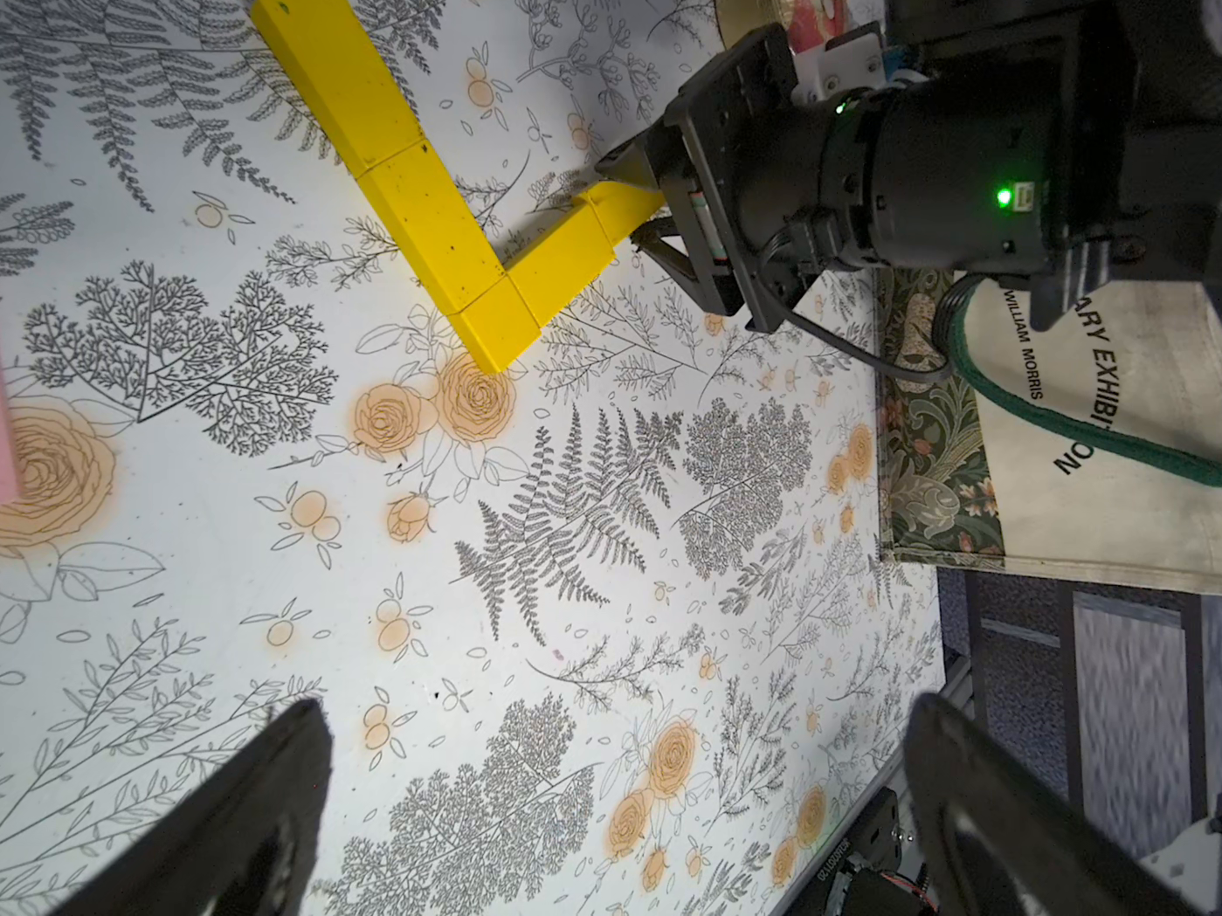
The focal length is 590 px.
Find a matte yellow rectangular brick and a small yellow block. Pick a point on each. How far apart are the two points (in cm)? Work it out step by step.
Matte yellow rectangular brick: at (307, 23), depth: about 20.8 cm
Small yellow block: at (493, 324), depth: about 25.6 cm
Difference across the image: about 11.0 cm
Depth difference = 25.6 - 20.8 = 4.8 cm
Straight-line distance = sqrt(difference across the image^2 + depth difference^2) = sqrt(11.0^2 + 4.8^2) = 12.0 cm
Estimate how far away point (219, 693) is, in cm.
20.2
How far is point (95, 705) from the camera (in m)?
0.181
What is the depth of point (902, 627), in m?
0.557
